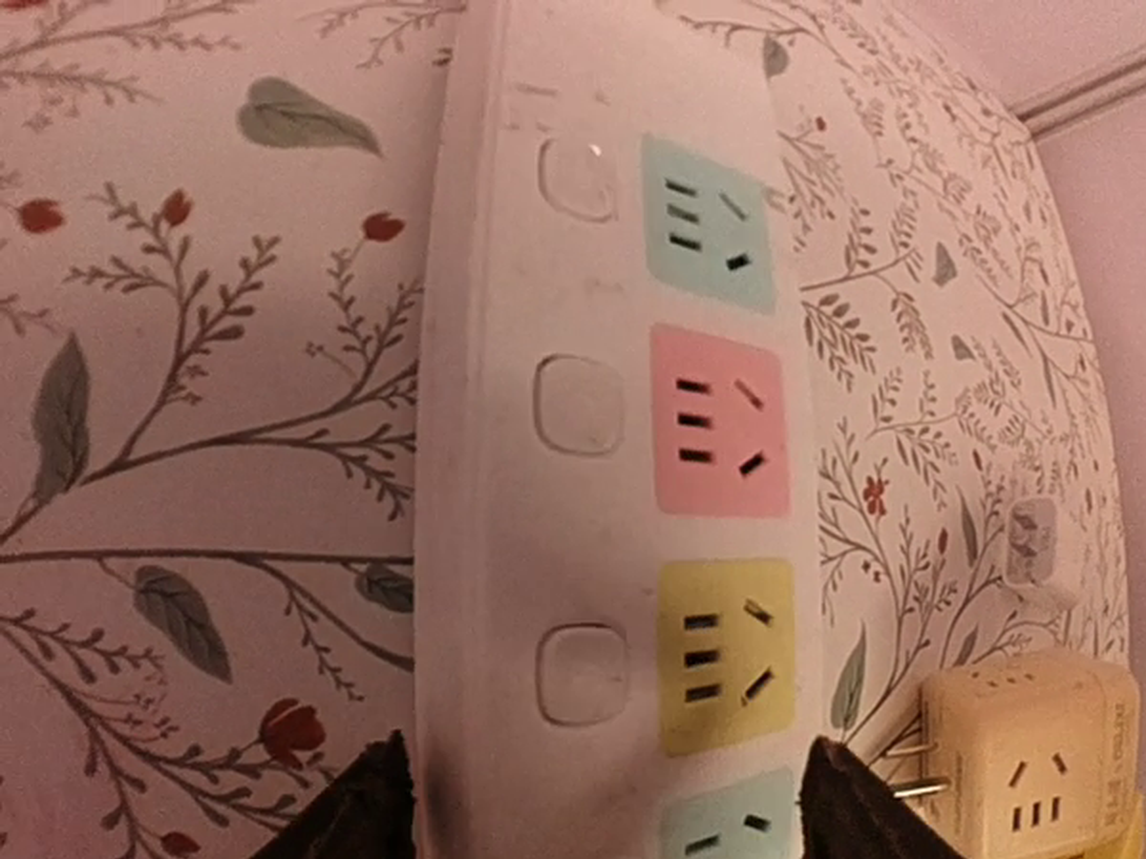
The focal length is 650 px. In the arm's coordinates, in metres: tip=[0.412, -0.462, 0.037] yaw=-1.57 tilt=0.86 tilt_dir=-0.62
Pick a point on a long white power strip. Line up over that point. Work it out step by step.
Long white power strip: at (617, 705)
Where the gripper would land: (605, 778)
Gap right in the image ≈ 0.002 m
Gap up in the image ≈ 0.012 m
Image right, in the arm's axes = (cos(yaw), sin(yaw)) = (cos(-1.57), sin(-1.57)) = (0.001, -1.000)
Image up, in the arm's axes = (-sin(yaw), cos(yaw)) = (1.000, 0.001)
Move = gap right · image right + gap up · image up = 0.002 · (0.001, -1.000) + 0.012 · (1.000, 0.001) = (0.012, -0.002) m
Goal = tip + move = (0.412, -0.462) + (0.012, -0.002) = (0.424, -0.464) m
Length of the move = √(0.012² + (-0.002)²) = 0.012 m
Already lined up (within 0.02 m)? 0.012 < 0.02, so yes
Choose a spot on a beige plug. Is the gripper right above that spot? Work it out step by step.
Beige plug: at (1028, 733)
Where the gripper would land: (605, 778)
Gap right in the image ≈ 0.122 m
Gap up in the image ≈ -0.015 m, ignoring height (the point only appears above the landing spot because of the viewpoint)
Image right, in the arm's axes = (cos(yaw), sin(yaw)) = (cos(-1.57), sin(-1.57)) = (0.001, -1.000)
Image up, in the arm's axes = (-sin(yaw), cos(yaw)) = (1.000, 0.001)
Move = gap right · image right + gap up · image up = 0.122 · (0.001, -1.000) + (-0.015) · (1.000, 0.001) = (-0.015, -0.122) m
Goal = tip + move = (0.412, -0.462) + (-0.015, -0.122) = (0.397, -0.584) m
Length of the move = √((-0.015)² + (-0.122)²) = 0.123 m
Lined up (within 0.02 m)? 0.123 ≥ 0.02, so no
